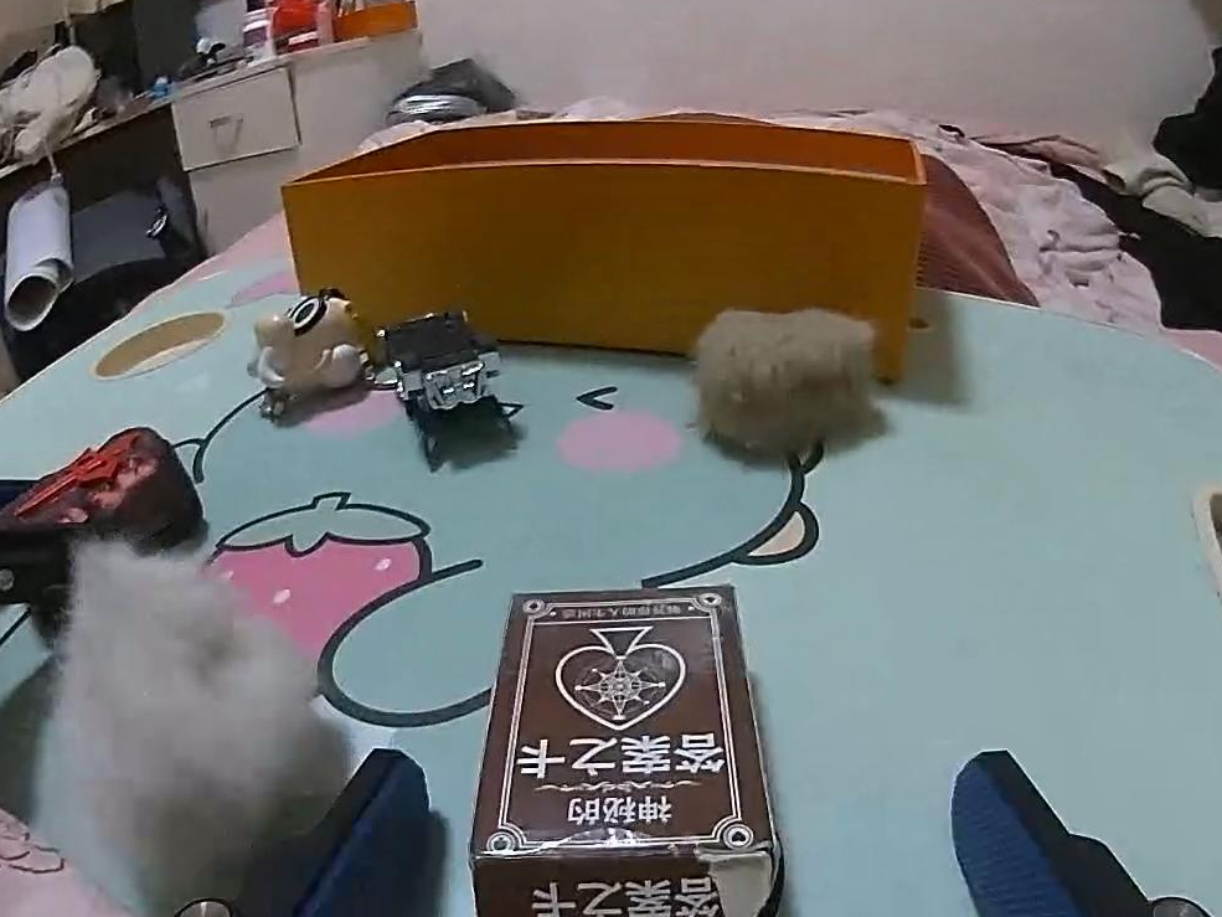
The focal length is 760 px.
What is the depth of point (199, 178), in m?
1.176
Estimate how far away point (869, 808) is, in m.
0.117
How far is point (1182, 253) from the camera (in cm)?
80.7
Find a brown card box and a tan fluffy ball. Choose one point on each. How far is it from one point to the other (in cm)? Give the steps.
Brown card box: pixel (622, 783), depth ≈ 9.5 cm
Tan fluffy ball: pixel (783, 375), depth ≈ 18.9 cm
Gap across the image ≈ 8.2 cm
Depth gap = 18.9 - 9.5 = 9.4 cm
Total distance = √(gap across the image² + depth gap²) = √(8.2² + 9.4²) = 12.5 cm
